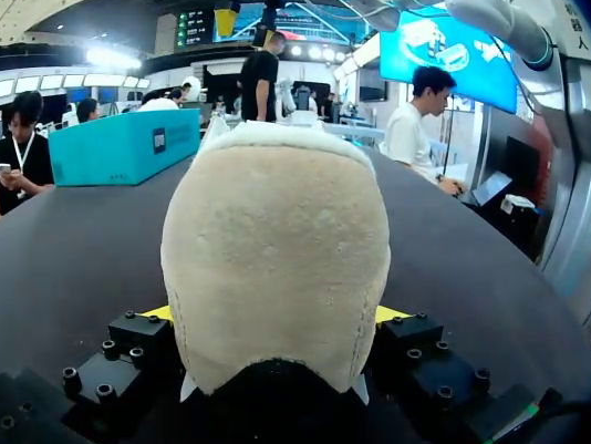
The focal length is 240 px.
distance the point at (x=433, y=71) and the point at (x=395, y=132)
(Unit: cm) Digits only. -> 42.3
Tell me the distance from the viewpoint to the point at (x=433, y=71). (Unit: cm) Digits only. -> 86.0
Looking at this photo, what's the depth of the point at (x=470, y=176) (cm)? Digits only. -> 141.9
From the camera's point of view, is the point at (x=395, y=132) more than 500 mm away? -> Yep
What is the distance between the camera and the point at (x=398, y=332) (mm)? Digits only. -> 68
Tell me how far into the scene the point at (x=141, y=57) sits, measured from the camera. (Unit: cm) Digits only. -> 402.1
